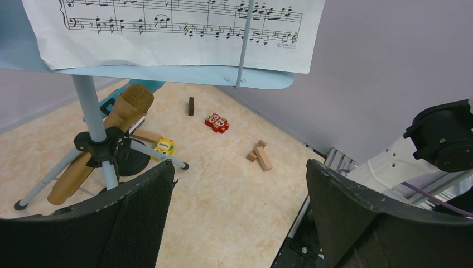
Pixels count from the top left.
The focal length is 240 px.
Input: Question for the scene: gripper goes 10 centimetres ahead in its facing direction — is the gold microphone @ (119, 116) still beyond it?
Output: Yes.
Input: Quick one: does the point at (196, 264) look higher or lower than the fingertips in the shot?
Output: Lower.
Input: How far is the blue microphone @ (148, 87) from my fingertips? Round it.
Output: Approximately 30 centimetres.
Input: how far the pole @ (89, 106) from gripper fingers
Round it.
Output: Approximately 22 centimetres.
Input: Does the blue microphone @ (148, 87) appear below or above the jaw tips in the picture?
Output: Above.
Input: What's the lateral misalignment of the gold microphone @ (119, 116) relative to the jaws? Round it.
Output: 18 centimetres to the left.
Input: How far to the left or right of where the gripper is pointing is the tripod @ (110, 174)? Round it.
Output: 18 centimetres to the left.
